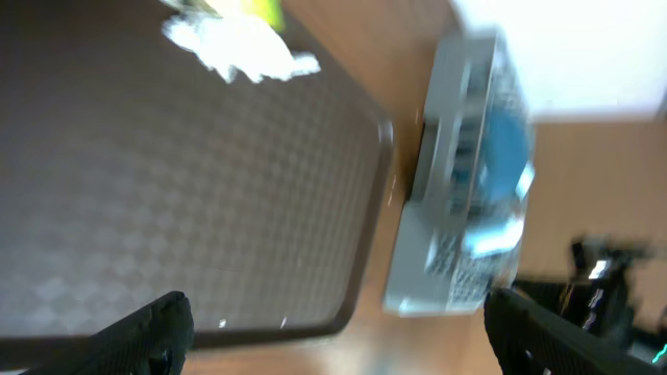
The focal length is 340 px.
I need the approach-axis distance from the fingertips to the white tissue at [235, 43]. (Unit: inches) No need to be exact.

9 inches more.

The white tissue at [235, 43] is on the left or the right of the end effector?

Confirmed: left.

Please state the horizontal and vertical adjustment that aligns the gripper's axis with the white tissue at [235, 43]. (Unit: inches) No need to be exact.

The gripper should go 3 inches to the left and 2 inches up.

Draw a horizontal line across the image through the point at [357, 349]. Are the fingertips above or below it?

In the image, the fingertips are above the point at [357, 349].

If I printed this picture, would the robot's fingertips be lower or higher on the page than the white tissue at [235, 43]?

The robot's fingertips are lower in the picture.

